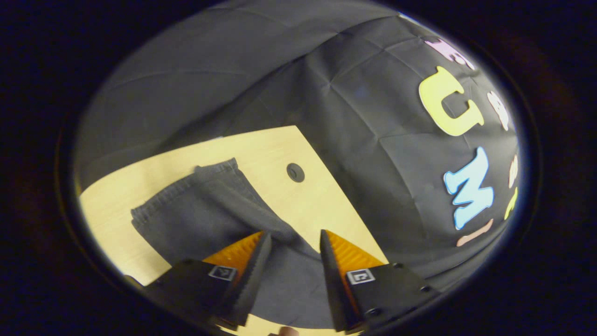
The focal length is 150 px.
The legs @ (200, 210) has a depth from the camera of 19.6 cm.
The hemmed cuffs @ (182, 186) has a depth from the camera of 19.1 cm.
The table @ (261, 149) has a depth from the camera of 38.2 cm.
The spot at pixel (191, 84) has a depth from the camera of 47.2 cm.
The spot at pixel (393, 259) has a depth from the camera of 59.3 cm.
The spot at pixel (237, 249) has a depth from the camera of 9.3 cm.
